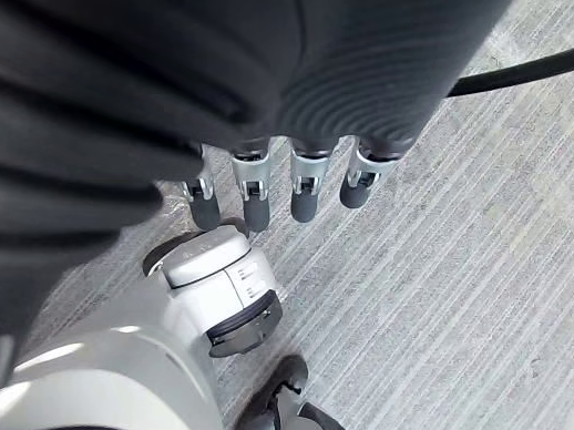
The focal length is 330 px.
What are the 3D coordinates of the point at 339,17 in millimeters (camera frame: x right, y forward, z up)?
(9, 58, 33)

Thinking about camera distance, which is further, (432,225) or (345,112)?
(432,225)

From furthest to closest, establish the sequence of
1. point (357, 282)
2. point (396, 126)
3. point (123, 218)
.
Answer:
1. point (357, 282)
2. point (396, 126)
3. point (123, 218)

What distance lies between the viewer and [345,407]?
0.597 metres

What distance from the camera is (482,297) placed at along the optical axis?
26.10 inches

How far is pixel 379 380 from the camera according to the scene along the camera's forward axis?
611 millimetres

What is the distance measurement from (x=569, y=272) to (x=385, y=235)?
41.9 cm

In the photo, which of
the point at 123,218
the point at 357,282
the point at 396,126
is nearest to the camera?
the point at 123,218

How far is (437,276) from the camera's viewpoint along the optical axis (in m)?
0.638

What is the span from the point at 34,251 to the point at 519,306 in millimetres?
820

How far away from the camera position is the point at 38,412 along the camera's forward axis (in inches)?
4.03

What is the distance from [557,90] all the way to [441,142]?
0.955ft

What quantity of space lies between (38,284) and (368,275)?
58.5 cm

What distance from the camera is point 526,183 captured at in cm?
69.2

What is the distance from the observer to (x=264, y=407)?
0.564m

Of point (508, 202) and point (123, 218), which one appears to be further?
point (508, 202)

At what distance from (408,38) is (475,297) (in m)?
0.708

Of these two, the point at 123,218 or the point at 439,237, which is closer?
the point at 123,218

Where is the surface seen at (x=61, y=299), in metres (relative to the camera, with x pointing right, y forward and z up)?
(-0.358, 0.501, -0.135)

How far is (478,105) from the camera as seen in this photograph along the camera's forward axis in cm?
65.9

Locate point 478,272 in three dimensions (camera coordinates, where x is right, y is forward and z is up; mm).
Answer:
(361, 661, -110)

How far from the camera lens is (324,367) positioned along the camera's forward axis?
0.588 m

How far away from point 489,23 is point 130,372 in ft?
0.492
